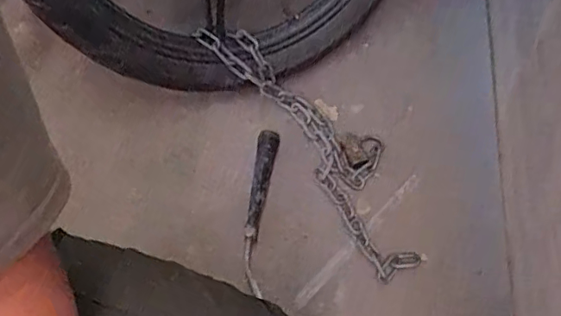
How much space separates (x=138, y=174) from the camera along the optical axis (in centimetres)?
75.4

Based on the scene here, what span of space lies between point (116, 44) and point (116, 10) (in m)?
0.044

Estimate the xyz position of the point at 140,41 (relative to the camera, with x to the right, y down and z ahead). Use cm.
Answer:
(-17.5, -14.5, 70.9)

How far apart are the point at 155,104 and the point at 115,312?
414 mm

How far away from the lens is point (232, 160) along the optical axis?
0.746 meters

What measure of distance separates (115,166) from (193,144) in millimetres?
108

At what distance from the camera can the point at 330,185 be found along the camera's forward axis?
731mm

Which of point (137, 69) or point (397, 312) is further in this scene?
point (137, 69)

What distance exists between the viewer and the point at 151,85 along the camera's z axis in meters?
0.724

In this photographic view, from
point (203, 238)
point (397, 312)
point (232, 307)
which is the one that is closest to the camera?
point (232, 307)

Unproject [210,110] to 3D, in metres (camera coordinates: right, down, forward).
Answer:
(-0.094, -0.064, 0.757)

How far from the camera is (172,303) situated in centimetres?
39.0

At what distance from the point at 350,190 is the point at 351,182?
10 millimetres

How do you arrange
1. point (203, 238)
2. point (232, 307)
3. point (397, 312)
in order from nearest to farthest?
1. point (232, 307)
2. point (397, 312)
3. point (203, 238)

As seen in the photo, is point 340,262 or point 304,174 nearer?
point 340,262

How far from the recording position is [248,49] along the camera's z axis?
73.6 cm

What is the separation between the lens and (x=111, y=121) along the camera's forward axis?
2.437 feet

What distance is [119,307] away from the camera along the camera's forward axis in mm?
373

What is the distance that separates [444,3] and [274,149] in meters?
0.283

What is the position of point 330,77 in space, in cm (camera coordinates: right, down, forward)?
(6.9, -11.3, 79.3)

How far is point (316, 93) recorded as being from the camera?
2.701ft

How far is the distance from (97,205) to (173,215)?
4.21 inches

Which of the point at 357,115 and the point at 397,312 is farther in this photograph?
the point at 357,115
